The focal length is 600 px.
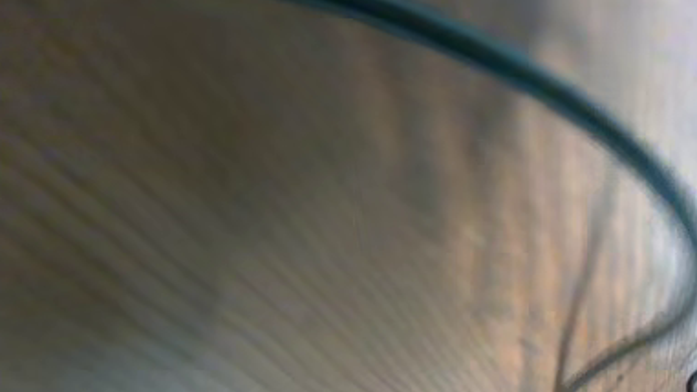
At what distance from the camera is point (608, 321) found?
0.235m

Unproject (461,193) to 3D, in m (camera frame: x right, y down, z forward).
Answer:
(0.025, 0.000, 0.131)

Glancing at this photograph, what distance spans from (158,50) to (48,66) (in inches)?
0.52

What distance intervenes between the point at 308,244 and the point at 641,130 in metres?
0.109

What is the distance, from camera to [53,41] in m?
0.070

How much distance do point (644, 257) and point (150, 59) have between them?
202 mm

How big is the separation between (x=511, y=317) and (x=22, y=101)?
147 mm

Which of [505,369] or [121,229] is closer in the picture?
[121,229]

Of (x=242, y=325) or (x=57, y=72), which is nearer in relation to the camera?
(x=57, y=72)

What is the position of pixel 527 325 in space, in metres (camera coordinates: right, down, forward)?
(0.058, 0.041, 0.188)

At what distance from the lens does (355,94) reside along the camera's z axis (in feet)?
0.326

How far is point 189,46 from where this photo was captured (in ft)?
0.260

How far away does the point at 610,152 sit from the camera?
0.530ft

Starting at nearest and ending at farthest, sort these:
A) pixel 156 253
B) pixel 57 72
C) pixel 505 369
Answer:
pixel 57 72 → pixel 156 253 → pixel 505 369

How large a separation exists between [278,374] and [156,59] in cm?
7.4

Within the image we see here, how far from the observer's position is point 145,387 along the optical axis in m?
0.105

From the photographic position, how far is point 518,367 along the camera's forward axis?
0.663 feet

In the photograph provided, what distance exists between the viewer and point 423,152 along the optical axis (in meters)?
0.116

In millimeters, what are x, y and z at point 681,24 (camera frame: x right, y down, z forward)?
(84, -43, 150)

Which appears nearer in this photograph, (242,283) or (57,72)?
(57,72)

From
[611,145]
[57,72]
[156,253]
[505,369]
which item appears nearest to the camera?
[57,72]

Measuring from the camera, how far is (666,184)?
0.648 ft
